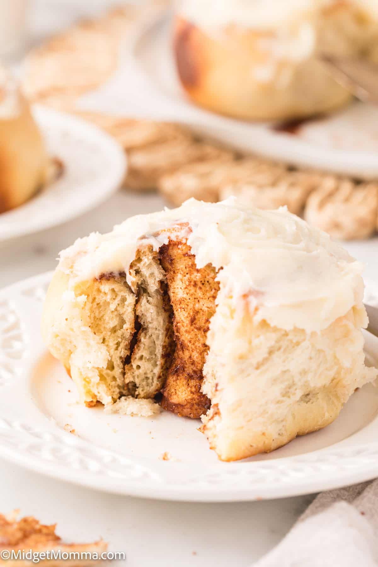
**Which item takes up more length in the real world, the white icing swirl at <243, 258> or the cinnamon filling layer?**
Going with the white icing swirl.

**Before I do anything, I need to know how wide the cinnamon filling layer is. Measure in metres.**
I'd put it at 0.024 m.

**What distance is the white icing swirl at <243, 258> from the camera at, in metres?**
The depth is 0.334 m.

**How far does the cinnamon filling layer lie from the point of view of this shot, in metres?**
It's about 0.366 m away.

